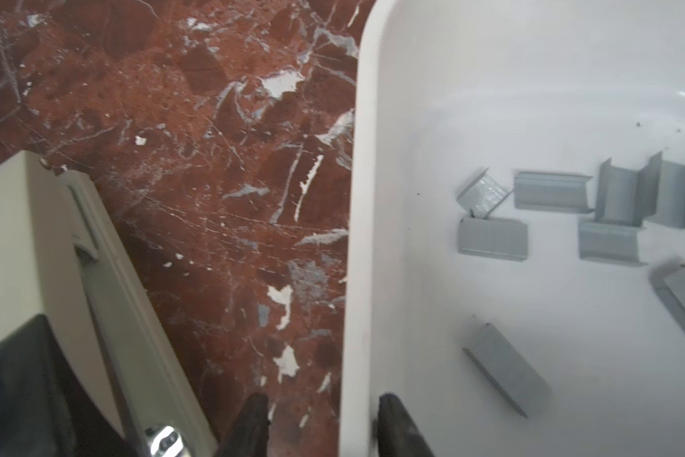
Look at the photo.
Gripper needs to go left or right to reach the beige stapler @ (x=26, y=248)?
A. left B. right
A.
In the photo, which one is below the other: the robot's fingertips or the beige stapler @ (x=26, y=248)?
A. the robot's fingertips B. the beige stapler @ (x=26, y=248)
A.
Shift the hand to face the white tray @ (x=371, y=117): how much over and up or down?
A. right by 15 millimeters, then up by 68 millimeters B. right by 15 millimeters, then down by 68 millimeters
A.
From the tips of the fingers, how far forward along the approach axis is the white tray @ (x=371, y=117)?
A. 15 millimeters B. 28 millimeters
B.
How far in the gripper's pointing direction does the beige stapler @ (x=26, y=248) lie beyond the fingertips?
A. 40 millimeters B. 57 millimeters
A.
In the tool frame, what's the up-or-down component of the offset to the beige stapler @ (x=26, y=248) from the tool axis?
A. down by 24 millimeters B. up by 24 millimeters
B.
